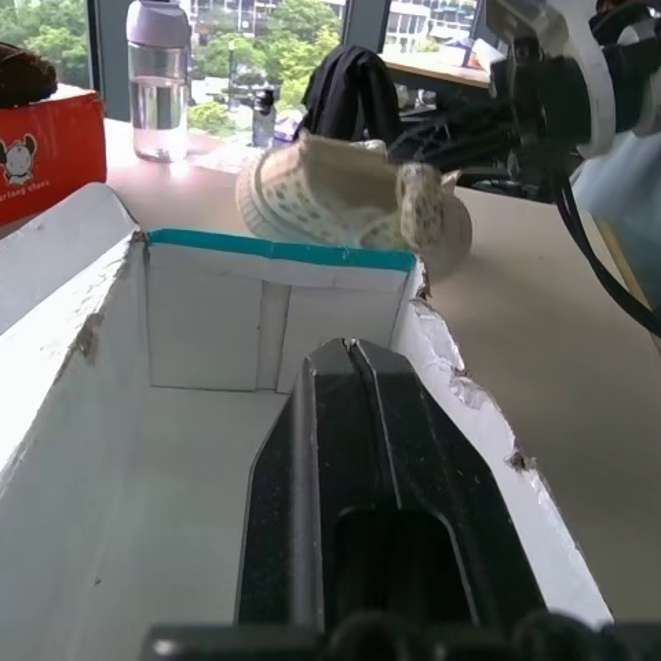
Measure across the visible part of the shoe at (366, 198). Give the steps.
Physical size ≈ 14.3 cm
Endpoints: (241, 172), (470, 221)
Size in pixels = √((470 - 241)² + (221 - 172)²) = 234 px
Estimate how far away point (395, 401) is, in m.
0.070
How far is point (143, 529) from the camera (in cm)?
20.8
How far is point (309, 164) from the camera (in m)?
0.301
